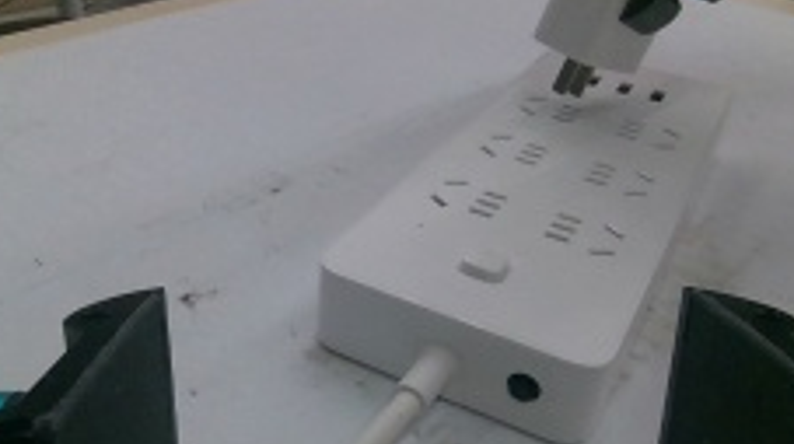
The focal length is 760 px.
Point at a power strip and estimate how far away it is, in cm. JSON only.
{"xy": [498, 263], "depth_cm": 21.5}
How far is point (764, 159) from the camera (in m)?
0.35
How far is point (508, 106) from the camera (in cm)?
30.6
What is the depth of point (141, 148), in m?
0.33
